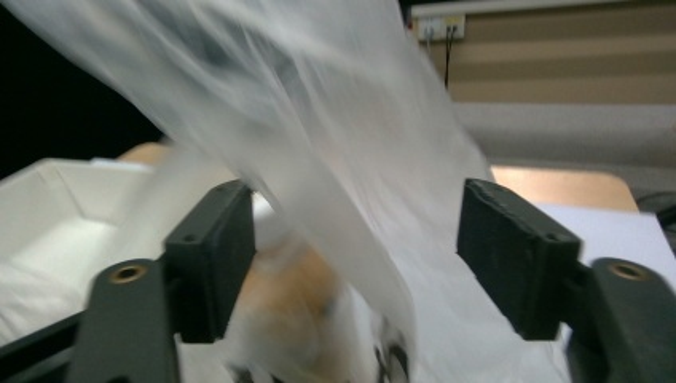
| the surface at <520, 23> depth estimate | 122.9cm |
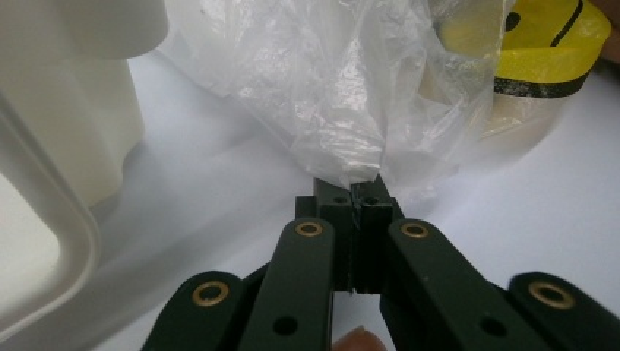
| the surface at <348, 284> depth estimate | 8.3cm |
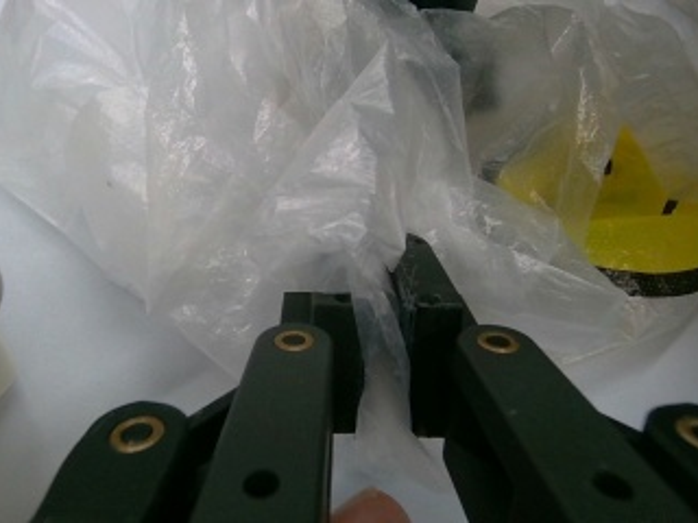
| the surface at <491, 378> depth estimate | 6.2cm |
